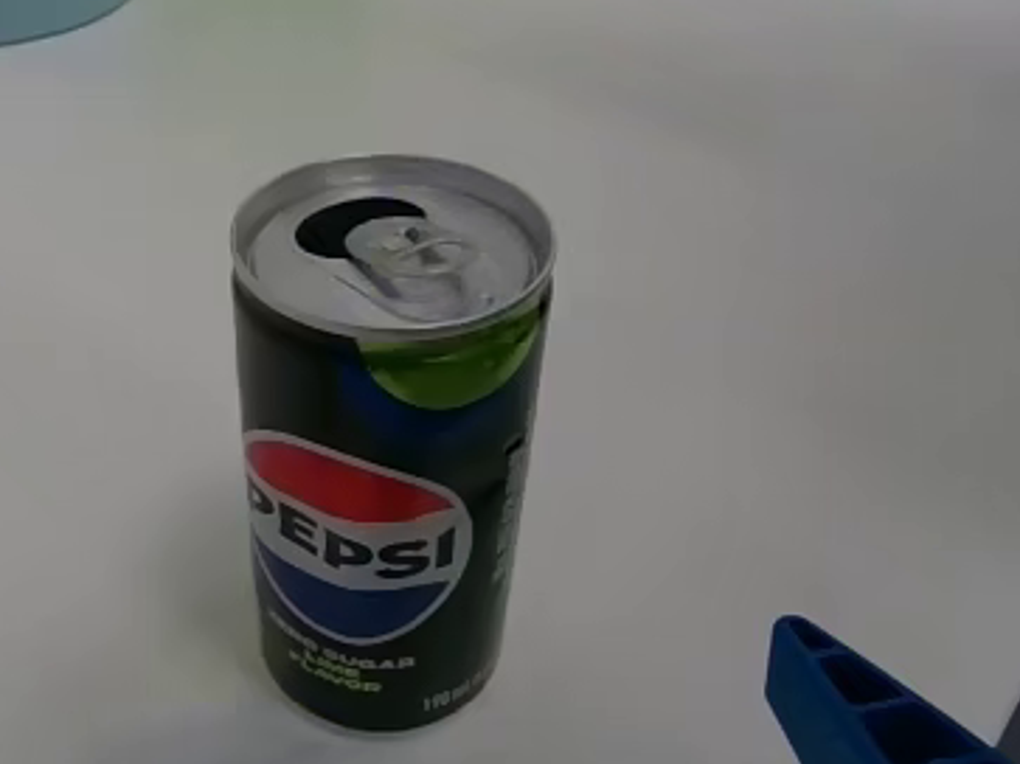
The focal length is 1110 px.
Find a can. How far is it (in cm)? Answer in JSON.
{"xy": [389, 453], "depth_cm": 17.2}
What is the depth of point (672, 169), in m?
0.401
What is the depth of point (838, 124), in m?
0.430
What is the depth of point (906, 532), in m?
0.264
